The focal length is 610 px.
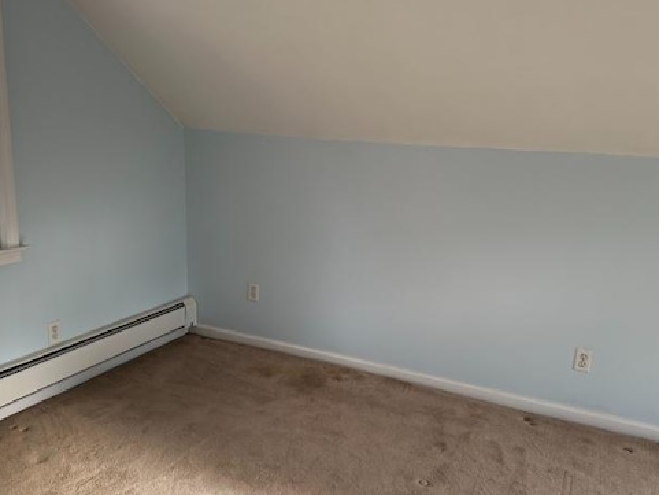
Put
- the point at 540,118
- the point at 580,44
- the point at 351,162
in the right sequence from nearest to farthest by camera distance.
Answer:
the point at 580,44 → the point at 540,118 → the point at 351,162

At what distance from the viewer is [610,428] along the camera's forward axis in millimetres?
2939

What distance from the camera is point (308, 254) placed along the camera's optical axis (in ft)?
11.6

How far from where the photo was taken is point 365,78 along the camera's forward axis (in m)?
2.77

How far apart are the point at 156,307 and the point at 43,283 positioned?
0.84 meters

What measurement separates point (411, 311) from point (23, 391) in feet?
6.54

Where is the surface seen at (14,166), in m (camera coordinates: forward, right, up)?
(2.72, -1.44, 0.37)

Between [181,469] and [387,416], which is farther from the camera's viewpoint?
[387,416]

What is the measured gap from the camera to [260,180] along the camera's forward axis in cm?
357

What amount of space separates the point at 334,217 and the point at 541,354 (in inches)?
51.0

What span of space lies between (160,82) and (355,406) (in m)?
2.04

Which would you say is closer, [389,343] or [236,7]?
[236,7]

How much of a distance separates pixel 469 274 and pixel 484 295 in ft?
0.42

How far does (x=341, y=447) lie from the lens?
8.77 ft

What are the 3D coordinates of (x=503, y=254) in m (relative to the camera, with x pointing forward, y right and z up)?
(3.04, 0.86, -0.04)

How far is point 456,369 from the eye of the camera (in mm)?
3259

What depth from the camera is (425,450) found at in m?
2.68

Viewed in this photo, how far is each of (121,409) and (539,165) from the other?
2321 mm

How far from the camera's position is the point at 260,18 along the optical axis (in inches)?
102

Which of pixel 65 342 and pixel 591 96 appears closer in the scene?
pixel 591 96

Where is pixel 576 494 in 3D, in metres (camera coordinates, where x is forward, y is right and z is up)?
(2.42, 0.98, -0.98)

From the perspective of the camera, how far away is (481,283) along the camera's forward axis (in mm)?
3117

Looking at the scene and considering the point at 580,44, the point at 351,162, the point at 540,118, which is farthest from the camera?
the point at 351,162
